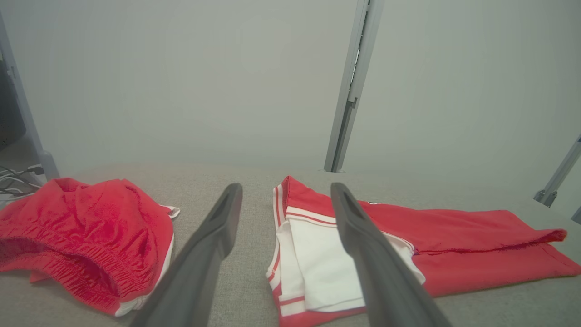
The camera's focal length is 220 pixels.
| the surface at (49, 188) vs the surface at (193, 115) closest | the surface at (49, 188) |
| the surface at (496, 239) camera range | 30 cm |
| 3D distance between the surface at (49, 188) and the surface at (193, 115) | 47 cm |
